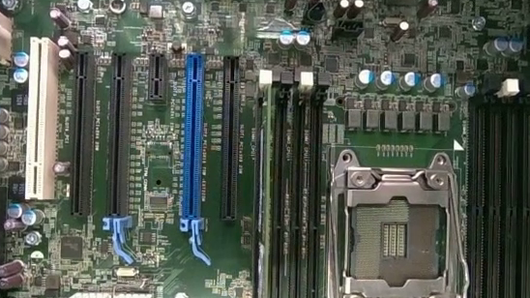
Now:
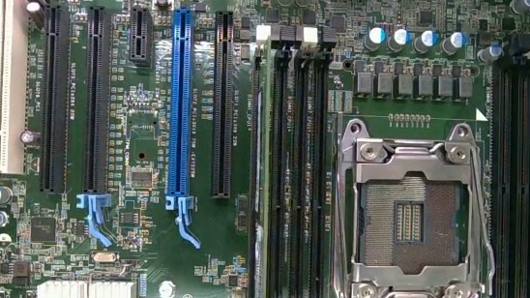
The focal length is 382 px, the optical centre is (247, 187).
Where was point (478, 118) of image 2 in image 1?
[455, 148]
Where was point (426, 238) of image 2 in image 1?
[410, 254]
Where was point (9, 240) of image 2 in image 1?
[41, 257]
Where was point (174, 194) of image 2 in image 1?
[188, 218]
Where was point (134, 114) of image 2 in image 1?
[152, 146]
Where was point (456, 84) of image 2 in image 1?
[436, 119]
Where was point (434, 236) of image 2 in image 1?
[417, 253]
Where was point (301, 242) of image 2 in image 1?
[299, 258]
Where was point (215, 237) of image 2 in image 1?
[223, 254]
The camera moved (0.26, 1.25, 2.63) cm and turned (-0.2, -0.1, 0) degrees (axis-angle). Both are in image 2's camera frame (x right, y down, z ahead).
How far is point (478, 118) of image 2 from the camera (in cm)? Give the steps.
Match in image 1: (455, 148)
Lens distortion: small
With the camera's turn undone = (455, 148) rotated by (0.2, 0.1, 0) degrees = (456, 147)
Disparity in y = 147 - 118 = 29 px
Pixels from centre = 147 - 187 = -40 px
Depth = (focal length · move down - pixels from centre · move ahead) / disparity = (382 · 1.25 - (-40) · 2.63) / 29 = (477.5 - (-105.2)) / 29 = 582.7 / 29 = 20.1 cm
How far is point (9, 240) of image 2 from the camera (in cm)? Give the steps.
Match in image 1: (41, 257)
Lens distortion: small
With the camera's turn undone = (41, 257) rotated by (0.2, 0.1, 0) degrees = (42, 256)
Disparity in x = 42 - 9 = 33 px
Pixels from centre = 42 - 247 = -205 px
Depth = (focal length · move right - pixels from centre · move ahead) / disparity = (382 · 0.26 - (-205) · 2.63) / 33 = (99.32 - (-539.15)) / 33 = 638.47 / 33 = 19.3 cm
